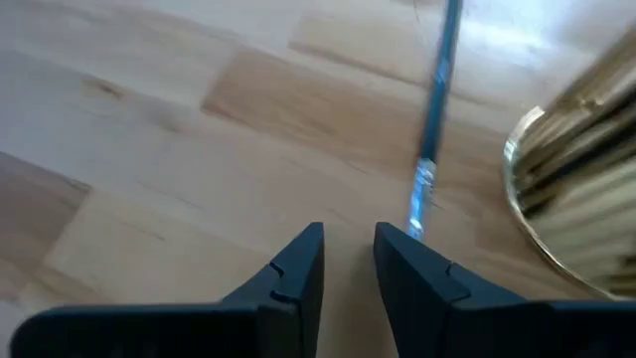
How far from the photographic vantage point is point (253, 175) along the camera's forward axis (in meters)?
0.121

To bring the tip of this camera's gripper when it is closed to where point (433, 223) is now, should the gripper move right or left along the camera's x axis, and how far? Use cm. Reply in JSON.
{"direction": "right", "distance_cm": 2.8}

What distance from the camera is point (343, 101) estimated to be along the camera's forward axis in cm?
13.5

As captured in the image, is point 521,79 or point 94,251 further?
point 521,79

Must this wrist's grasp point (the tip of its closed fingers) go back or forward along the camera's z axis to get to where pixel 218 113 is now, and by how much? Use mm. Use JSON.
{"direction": "forward", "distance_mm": 23}

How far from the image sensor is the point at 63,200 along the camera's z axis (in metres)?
0.116

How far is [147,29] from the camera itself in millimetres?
150

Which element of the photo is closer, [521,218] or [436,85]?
[521,218]

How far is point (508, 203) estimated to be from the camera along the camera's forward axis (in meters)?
0.118

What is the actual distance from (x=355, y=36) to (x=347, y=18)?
1.2cm

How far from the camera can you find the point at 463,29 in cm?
15.3

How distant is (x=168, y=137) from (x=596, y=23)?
205 millimetres

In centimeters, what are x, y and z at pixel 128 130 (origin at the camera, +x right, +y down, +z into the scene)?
(-7.9, -1.9, 12.8)

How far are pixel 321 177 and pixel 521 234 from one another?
74mm

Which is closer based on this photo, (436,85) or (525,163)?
(525,163)

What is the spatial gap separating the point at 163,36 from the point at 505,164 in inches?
6.26

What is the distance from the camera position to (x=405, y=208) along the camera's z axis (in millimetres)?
117

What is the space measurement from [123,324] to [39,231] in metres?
0.111

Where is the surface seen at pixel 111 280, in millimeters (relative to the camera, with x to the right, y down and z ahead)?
(-71, 34, 106)

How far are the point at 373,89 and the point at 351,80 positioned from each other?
11mm

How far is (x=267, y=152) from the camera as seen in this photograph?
4.93 inches

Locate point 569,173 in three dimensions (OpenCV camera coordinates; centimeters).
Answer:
(8.0, -0.2, 10.5)

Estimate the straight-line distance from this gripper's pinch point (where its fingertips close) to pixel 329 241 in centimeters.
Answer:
1.0

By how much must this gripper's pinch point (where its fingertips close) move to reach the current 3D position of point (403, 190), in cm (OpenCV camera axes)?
(1.9, -1.4, 1.0)

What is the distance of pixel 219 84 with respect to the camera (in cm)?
13.8
